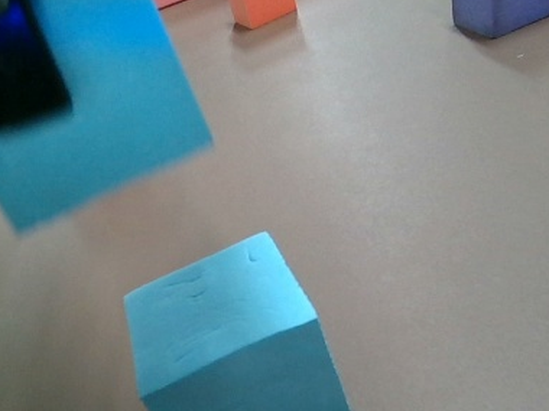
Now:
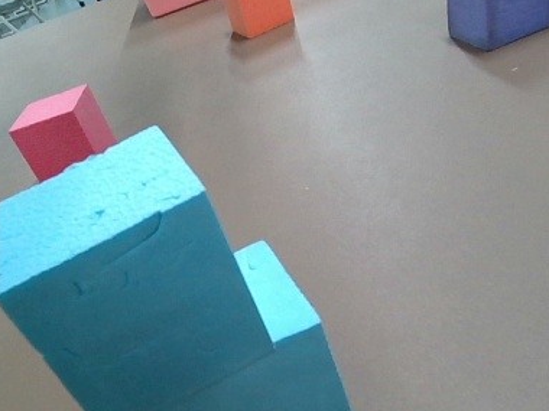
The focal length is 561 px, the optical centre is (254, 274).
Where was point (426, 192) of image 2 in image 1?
[432, 179]
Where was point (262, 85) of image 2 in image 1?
[265, 75]
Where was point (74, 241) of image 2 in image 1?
moved
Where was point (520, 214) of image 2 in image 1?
[528, 199]
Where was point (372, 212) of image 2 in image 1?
[377, 200]
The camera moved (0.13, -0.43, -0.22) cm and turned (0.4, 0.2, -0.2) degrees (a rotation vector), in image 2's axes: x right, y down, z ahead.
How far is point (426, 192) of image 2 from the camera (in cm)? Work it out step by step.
Match in image 1: (432, 179)
Lens distortion: small
Corrected for the turn = (432, 179) rotated by (-0.4, -0.2, 0.2) degrees = (430, 184)
Disparity in y = 184 - 192 = -8 px, too small to triangulate
Depth by eye ≈ 32.2 cm
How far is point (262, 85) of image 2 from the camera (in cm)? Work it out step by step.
Match in image 1: (265, 75)
Lens distortion: small
Corrected for the turn = (265, 75) rotated by (-0.4, -0.2, 0.2) degrees = (264, 79)
Disparity in y = 79 - 85 = -6 px, too small to triangulate
Depth by eye ≈ 52.7 cm
